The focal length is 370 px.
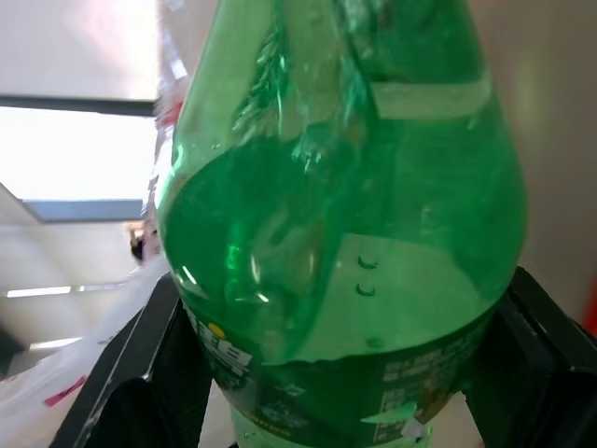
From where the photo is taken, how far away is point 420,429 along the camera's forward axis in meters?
0.07

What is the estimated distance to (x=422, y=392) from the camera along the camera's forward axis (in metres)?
0.06

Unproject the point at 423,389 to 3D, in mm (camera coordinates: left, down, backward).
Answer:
(-22, 28, -62)

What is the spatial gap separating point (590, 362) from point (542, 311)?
1.1cm

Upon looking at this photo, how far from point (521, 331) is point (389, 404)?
0.091ft

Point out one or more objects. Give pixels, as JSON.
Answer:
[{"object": "bottle", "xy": [344, 233]}]

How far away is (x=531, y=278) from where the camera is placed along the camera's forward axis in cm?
7.6

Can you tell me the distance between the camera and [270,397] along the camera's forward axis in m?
0.06

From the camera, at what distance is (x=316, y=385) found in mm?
57

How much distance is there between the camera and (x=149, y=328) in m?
0.07

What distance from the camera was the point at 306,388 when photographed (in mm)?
58

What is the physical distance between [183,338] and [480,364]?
2.29 inches

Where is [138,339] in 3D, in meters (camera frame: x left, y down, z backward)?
(0.028, 0.021, -0.065)

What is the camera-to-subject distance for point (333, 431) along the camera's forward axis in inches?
2.42

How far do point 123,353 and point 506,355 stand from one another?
6.8 cm
